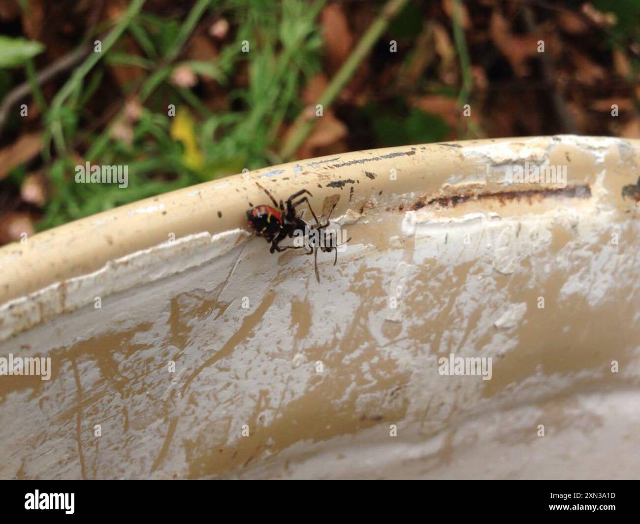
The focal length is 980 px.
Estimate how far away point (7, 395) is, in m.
0.166
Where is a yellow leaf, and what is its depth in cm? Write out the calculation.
Position in the image: (187, 139)
Opposite edges: (178, 111), (196, 170)
Span in pixels = √((196 - 178)² + (170 - 111)²) = 62 px
Real span ≈ 1.8 cm
Distance = focal length × real span / span in pixels = 980 × 1.8 / 62 = 28.5 cm
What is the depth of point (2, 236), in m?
0.276
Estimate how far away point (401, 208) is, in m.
0.186
